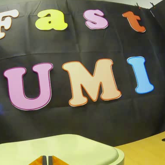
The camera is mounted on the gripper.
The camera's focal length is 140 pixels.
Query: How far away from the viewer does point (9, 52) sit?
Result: 716 millimeters or so.
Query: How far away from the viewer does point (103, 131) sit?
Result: 748 millimeters or so.
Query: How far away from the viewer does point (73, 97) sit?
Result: 742 millimeters or so.
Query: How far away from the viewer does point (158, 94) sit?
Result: 854 millimeters or so.
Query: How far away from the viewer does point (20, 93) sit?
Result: 675 millimeters or so.
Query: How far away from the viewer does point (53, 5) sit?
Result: 931 millimeters or so.
